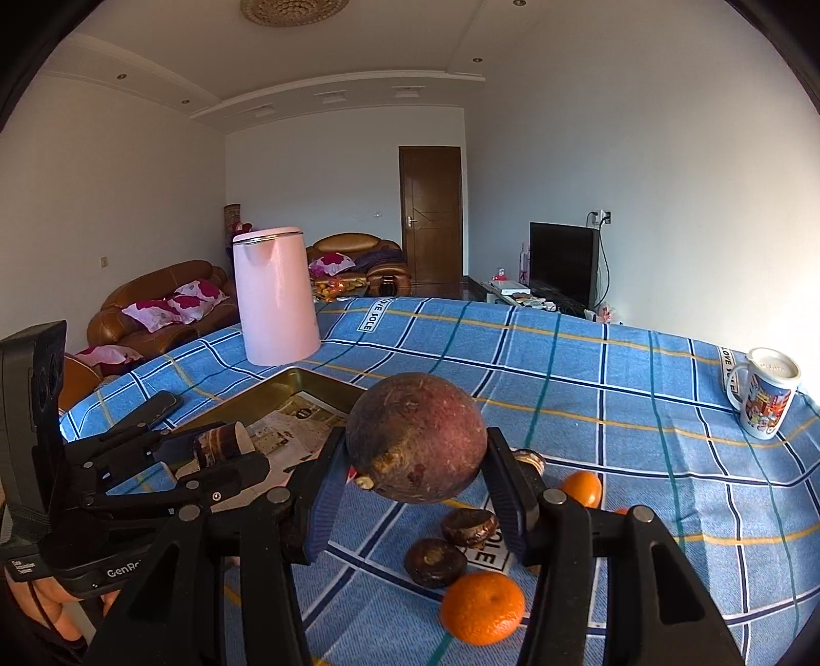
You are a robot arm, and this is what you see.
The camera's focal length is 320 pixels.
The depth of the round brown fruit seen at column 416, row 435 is 0.09 meters.
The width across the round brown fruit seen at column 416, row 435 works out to 0.04 meters.
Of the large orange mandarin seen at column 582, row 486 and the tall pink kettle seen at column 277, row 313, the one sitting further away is the tall pink kettle.
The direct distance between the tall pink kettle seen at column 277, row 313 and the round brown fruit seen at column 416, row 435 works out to 0.43 meters.
